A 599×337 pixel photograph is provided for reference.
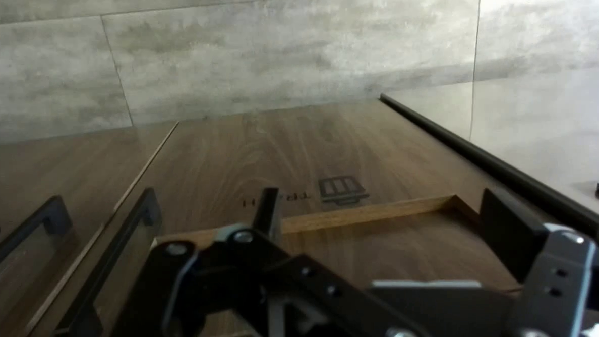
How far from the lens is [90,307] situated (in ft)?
0.872

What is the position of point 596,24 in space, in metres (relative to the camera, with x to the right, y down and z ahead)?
(0.755, -0.367, 0.920)

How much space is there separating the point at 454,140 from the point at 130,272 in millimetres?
450

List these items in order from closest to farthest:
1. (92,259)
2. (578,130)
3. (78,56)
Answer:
(92,259) → (578,130) → (78,56)

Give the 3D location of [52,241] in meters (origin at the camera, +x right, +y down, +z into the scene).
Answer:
(-0.267, 0.079, 0.409)

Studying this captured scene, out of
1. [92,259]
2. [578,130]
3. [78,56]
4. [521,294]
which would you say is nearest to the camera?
[521,294]

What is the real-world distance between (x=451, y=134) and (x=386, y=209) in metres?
0.219

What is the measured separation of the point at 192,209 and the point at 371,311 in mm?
402

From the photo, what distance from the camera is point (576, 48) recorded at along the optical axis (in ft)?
3.080

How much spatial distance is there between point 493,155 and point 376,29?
515mm

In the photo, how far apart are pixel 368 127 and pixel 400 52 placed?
1.090 feet

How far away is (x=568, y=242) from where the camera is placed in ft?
0.364

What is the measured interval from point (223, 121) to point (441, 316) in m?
0.749

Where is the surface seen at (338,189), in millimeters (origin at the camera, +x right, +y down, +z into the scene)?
(48, 26, 457)

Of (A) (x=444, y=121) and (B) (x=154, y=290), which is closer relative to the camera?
(B) (x=154, y=290)

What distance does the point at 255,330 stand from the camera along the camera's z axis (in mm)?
108

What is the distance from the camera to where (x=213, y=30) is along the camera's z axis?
0.818 m

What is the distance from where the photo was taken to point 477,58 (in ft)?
3.026

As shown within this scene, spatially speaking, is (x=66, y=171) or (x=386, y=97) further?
(x=386, y=97)

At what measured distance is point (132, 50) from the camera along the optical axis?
81.2 centimetres

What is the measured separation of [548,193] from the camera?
0.365 metres

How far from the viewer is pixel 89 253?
0.382m
